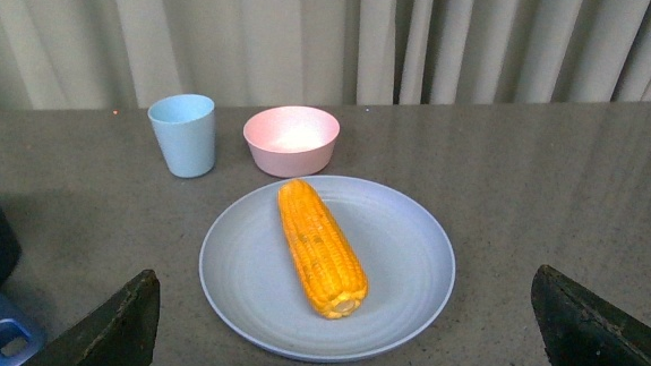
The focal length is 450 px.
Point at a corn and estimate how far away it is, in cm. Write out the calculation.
Pixel: (333, 278)
Opposite edges: (294, 260), (343, 235)
Span in the image = √((343 − 294)² + (260 − 235)²) = 55 px
Real span ≈ 4.7 cm
Depth = focal length × real span / span in the image = 450 × 4.7 / 55 = 38.5 cm
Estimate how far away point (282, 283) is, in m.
0.397
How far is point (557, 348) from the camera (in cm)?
9.0
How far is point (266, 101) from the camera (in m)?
0.720
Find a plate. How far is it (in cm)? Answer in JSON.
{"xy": [250, 281], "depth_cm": 40.0}
